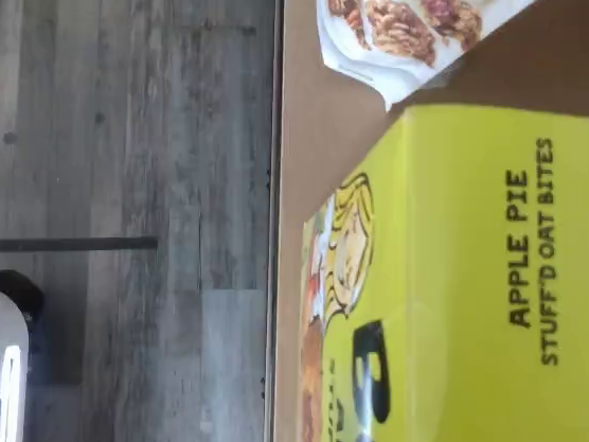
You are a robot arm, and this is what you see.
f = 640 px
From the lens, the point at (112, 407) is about 936 mm away.
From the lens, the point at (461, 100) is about 280 mm away.
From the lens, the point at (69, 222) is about 980 mm away.
